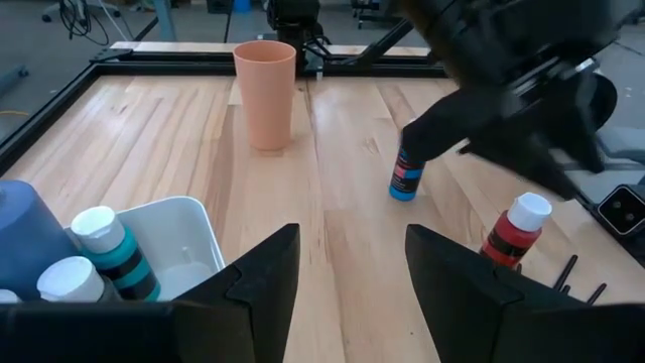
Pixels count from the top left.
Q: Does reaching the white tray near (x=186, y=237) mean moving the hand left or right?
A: left
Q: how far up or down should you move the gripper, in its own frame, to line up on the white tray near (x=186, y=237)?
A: down: 7.9 cm
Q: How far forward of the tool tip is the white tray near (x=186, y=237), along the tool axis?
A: 14.4 cm
